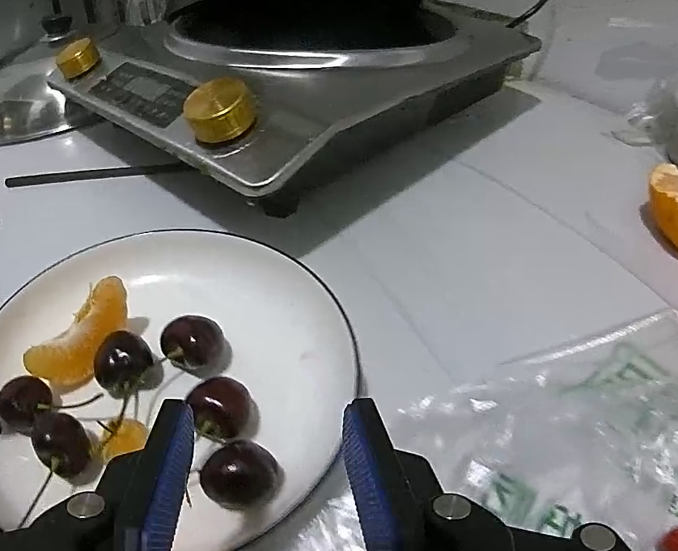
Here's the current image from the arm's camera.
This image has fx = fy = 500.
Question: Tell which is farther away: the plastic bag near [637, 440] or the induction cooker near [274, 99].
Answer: The induction cooker.

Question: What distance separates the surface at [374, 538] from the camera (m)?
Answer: Approx. 0.084 m.

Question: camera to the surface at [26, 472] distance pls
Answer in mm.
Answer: Approx. 173 mm.

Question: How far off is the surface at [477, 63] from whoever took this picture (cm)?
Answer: Approx. 36.8 cm.

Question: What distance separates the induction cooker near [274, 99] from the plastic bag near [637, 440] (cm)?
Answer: Approx. 27.8 cm.

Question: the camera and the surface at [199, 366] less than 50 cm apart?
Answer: Yes.

